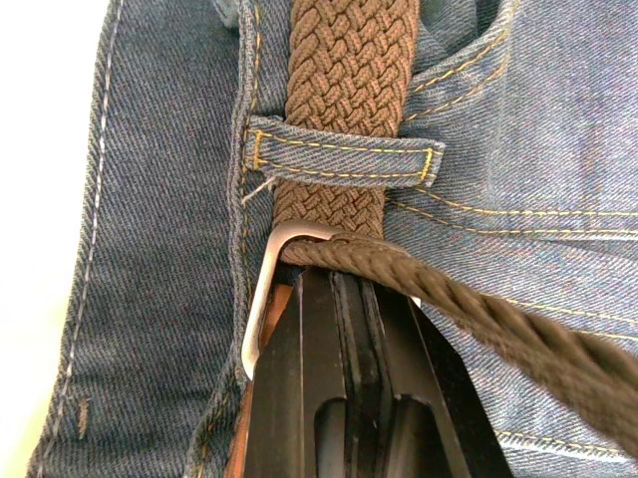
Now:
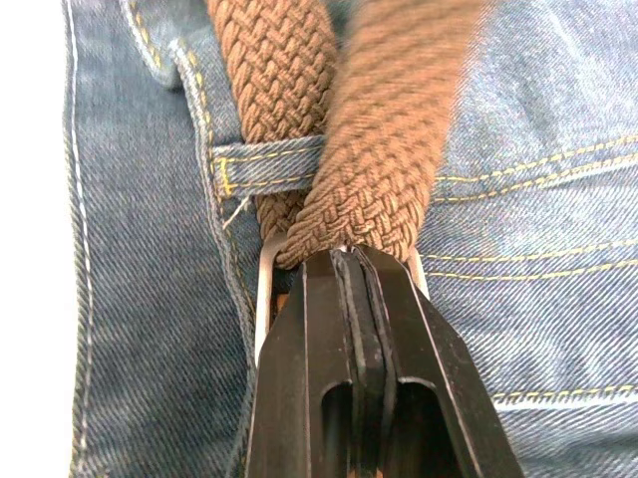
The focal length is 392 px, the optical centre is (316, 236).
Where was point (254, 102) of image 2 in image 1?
[309, 81]
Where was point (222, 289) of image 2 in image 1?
[225, 257]
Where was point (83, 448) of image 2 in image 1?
[68, 375]
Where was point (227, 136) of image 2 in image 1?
[270, 108]
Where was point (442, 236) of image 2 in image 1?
[449, 260]
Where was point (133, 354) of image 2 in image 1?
[127, 300]
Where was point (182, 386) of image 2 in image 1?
[169, 342]
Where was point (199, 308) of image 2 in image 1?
[199, 271]
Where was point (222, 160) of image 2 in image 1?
[258, 132]
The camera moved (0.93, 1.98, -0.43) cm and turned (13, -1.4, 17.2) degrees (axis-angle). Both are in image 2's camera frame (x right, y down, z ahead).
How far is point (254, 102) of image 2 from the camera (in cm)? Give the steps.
Same point in image 1: (309, 81)
Lens distortion: small
Corrected for the turn = (309, 81) rotated by (-13, 1.4, -17.2) degrees = (289, 183)
Disparity in y = 183 - 102 = 81 px
Pixels from centre = 183 - 236 = -53 px
Depth = (focal length × move down - pixels from centre × move ahead) / disparity = (392 × 1.98 - (-53) × (-0.43)) / 81 = (776.16 - 22.79) / 81 = 753.37 / 81 = 9.3 cm
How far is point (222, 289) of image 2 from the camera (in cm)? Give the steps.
Same point in image 1: (225, 257)
Lens distortion: small
Corrected for the turn = (225, 257) rotated by (-13, 1.4, -17.2) degrees = (255, 373)
Disparity in y = 373 - 289 = 84 px
Pixels from centre = 373 - 236 = 137 px
Depth = (focal length × move down - pixels from centre × move ahead) / disparity = (392 × 1.98 - 137 × (-0.43)) / 84 = (776.16 - (-58.91)) / 84 = 835.07 / 84 = 9.9 cm
